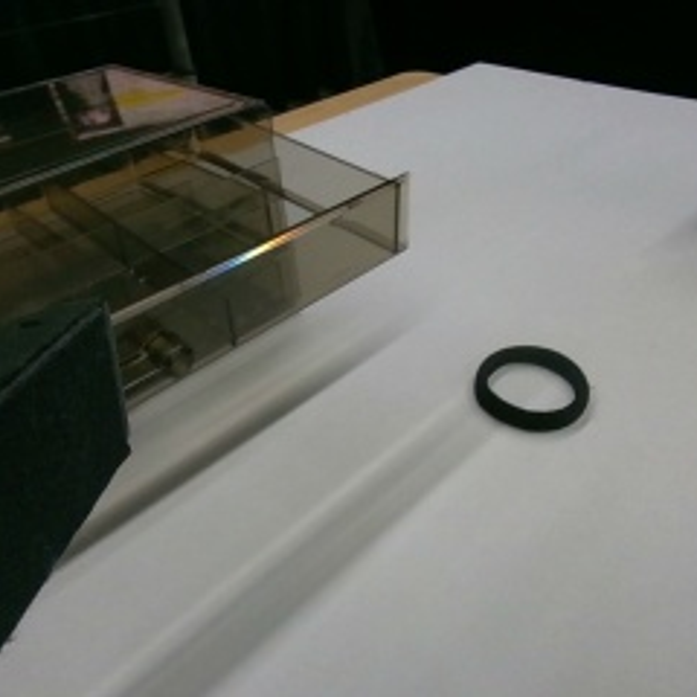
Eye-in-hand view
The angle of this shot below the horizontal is 37°.
